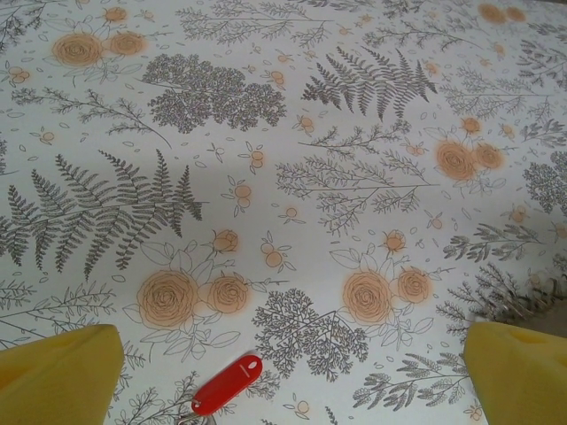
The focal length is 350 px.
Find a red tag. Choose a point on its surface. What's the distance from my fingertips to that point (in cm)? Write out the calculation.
Where the fingertips would meet: at (293, 339), depth ≈ 9.4 cm
Red tag: at (244, 371), depth ≈ 22.3 cm
Ahead = object depth - fingertip depth = 22.3 - 9.4 = 12.9 cm
Right of the fingertips ≈ -2.9 cm
Down from the fingertips ≈ 6.9 cm
Total distance = √(ahead² + right² + down²) = √(12.9² + (-2.9)² + 6.9²) = 14.9 cm
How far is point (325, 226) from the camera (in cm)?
28.3
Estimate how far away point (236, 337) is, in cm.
23.6
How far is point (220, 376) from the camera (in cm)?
22.2
